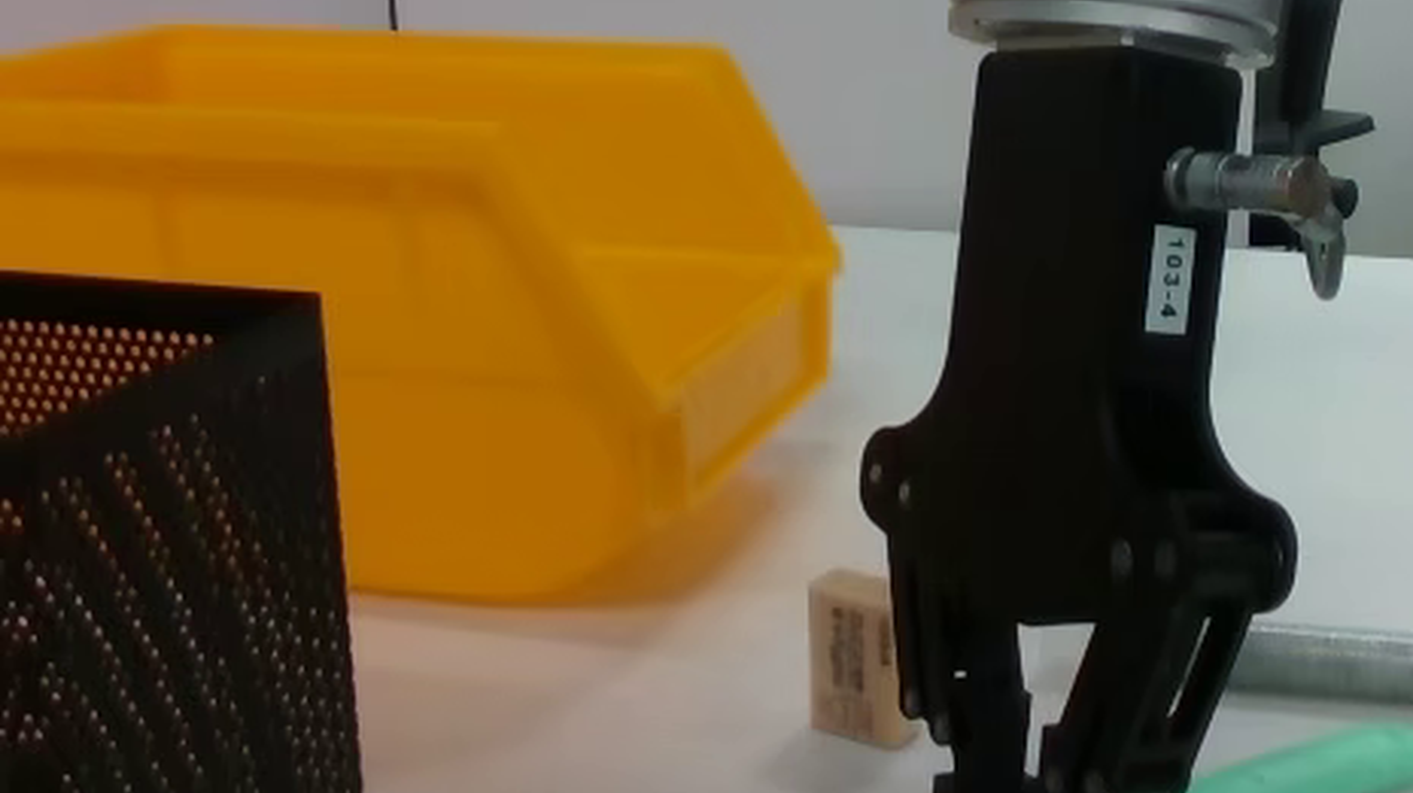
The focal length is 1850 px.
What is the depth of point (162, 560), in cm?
27.1
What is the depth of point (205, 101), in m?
0.559
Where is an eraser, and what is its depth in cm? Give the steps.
Position in the image: (858, 654)
Opposite edges: (864, 572), (864, 742)
Apparent span = 742 - 572 = 170 px
True span ~ 3.6 cm
Distance from the camera = focal length * true span / apparent span = 1850 * 3.6 / 170 = 39.2 cm
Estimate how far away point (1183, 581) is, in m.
0.281
